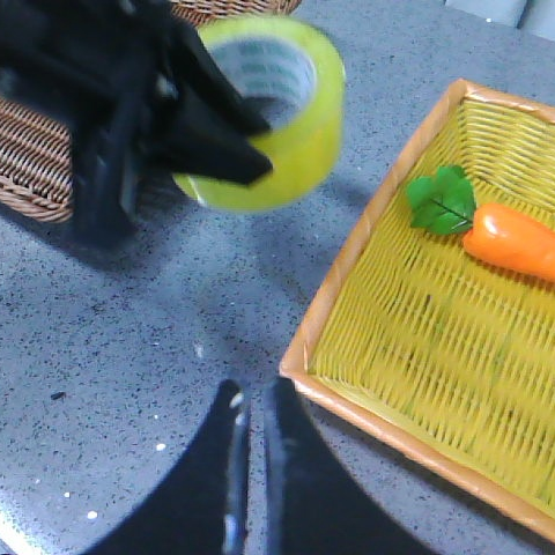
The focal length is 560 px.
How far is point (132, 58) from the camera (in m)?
0.215
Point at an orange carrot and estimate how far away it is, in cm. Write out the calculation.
Position in the image: (505, 237)
Edge pixels: (536, 276), (553, 233)
Apparent size = √((553 − 536)² + (276 − 233)²) = 46 px
True size ≈ 3.0 cm
Depth = focal length × true size / apparent size = 560 × 3.0 / 46 = 36.5 cm
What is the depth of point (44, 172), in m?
0.458
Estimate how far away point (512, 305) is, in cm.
39.2
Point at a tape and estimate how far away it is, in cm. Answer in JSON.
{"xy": [274, 57], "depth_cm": 32.0}
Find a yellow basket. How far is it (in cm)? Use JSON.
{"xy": [474, 367], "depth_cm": 36.9}
